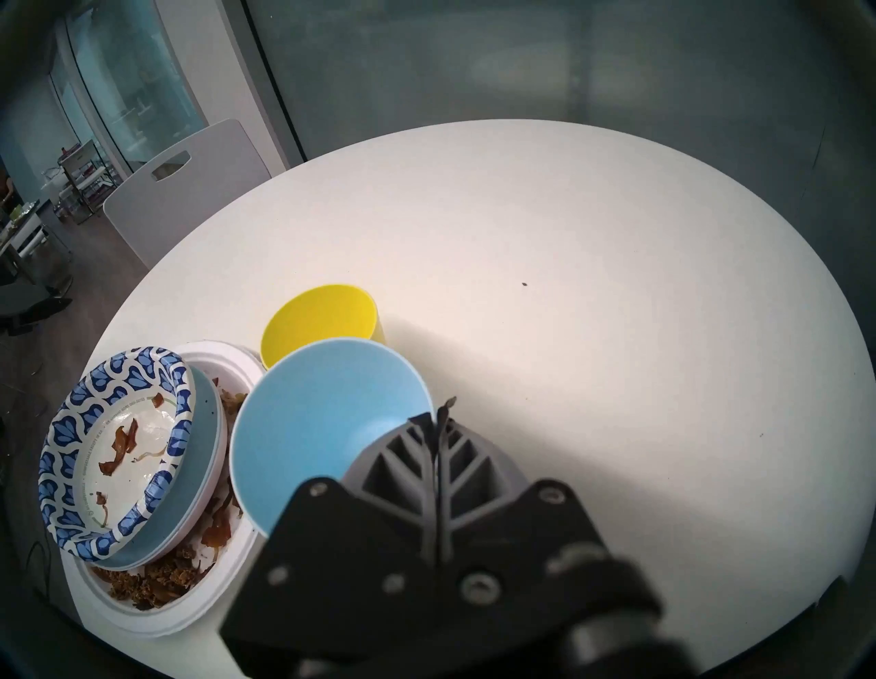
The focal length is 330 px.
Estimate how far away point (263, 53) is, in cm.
84.3
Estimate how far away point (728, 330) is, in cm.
24.2
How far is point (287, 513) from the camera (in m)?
0.07
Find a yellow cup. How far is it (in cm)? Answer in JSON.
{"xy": [323, 312], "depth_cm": 22.9}
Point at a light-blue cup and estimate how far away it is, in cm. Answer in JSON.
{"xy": [336, 394], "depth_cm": 16.7}
